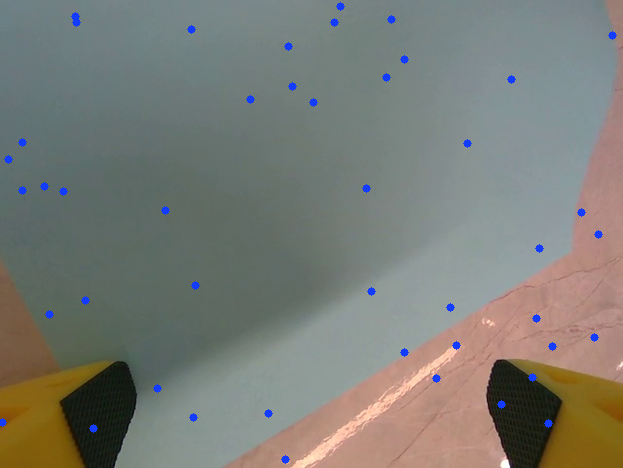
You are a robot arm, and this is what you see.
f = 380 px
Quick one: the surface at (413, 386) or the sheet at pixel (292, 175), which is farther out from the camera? the surface at (413, 386)
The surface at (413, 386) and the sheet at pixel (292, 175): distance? 8.9 cm
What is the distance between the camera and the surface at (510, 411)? 8.3 cm
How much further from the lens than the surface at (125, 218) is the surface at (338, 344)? 3.3 cm
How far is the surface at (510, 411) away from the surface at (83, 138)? 11.0 cm
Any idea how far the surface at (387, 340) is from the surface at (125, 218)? 9.0 cm
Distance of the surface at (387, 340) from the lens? 12.9 cm
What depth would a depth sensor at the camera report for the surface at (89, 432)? 7.6 cm
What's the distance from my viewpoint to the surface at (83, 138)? 8.1 cm
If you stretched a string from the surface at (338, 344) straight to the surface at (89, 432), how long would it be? 7.0 cm
